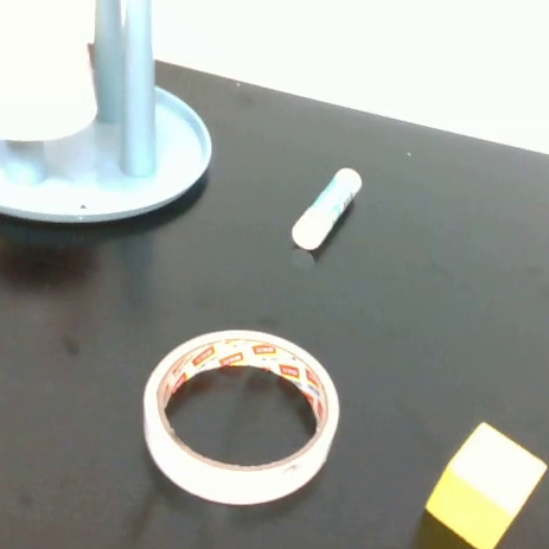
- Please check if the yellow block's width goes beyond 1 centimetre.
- yes
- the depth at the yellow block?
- ~30.3 centimetres
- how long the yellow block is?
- ~4.8 centimetres
